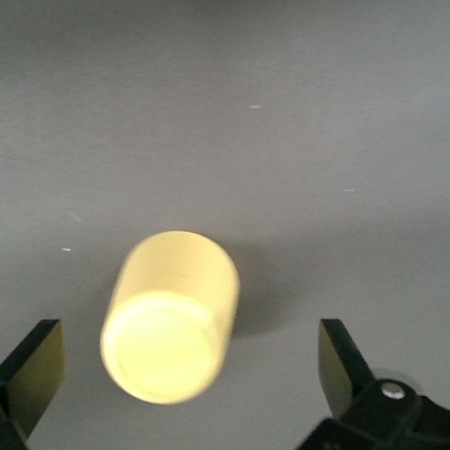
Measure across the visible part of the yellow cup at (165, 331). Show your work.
Physical size ≈ 9.9 cm
Opposite edges: (147, 400), (193, 233)
Size in the image = √((193 − 147)² + (400 − 233)²) = 173 px
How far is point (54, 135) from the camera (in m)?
0.272
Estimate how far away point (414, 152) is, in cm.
28.0
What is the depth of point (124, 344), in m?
0.201
